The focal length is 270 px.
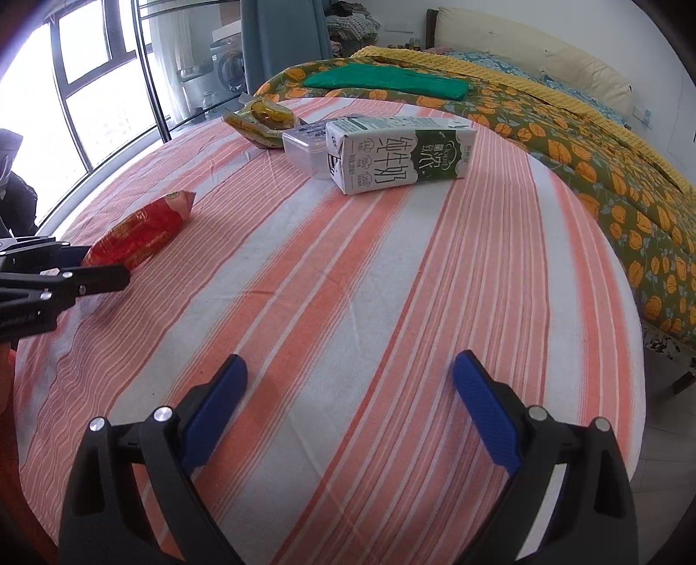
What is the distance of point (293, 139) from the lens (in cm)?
19.6

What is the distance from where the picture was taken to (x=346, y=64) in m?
0.567

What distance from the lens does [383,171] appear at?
179 millimetres

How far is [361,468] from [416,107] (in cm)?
43.7

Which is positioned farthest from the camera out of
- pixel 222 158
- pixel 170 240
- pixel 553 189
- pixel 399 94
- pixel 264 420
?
pixel 399 94

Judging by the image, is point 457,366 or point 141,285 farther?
point 141,285

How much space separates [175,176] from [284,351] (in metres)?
0.266

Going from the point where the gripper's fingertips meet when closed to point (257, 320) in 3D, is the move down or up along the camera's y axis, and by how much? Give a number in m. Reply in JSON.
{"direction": "up", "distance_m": 0.020}

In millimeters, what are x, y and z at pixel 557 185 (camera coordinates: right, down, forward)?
(236, -115, 217)

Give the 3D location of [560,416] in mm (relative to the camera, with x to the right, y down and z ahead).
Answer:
(103, 62, 88)

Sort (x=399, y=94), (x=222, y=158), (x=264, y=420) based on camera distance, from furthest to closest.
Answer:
(x=399, y=94)
(x=222, y=158)
(x=264, y=420)

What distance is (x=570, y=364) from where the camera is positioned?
0.337 feet

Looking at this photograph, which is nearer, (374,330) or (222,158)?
(374,330)

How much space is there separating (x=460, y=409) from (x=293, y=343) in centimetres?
8.0

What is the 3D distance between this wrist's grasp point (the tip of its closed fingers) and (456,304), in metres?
0.061

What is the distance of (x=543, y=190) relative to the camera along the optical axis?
20.7cm

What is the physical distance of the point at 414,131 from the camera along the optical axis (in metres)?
0.161

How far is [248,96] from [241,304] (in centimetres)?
26.3

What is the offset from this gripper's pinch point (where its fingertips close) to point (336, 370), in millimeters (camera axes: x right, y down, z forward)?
(-6, -1, -17)

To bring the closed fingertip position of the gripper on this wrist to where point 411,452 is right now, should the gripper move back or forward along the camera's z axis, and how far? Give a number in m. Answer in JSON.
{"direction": "back", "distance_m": 0.040}

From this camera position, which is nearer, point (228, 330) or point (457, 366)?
point (457, 366)

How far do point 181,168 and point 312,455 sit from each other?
0.324 meters

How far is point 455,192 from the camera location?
7.63 inches

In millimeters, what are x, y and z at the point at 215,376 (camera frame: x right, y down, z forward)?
(-51, 34, 89)

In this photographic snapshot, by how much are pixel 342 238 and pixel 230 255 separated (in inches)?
2.81

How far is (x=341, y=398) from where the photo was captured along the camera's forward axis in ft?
0.342

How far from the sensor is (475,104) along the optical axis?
0.359 m
